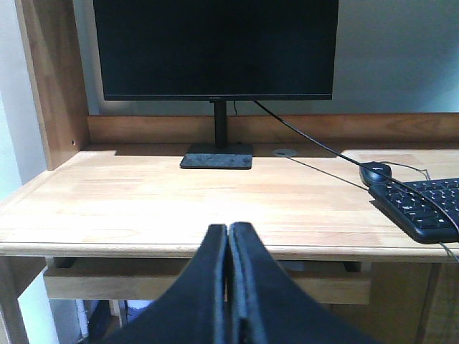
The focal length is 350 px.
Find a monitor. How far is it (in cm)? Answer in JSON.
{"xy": [216, 50], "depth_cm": 81.5}
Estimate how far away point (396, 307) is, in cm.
68.8
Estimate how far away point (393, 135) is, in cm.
102.5
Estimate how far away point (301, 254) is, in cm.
53.8
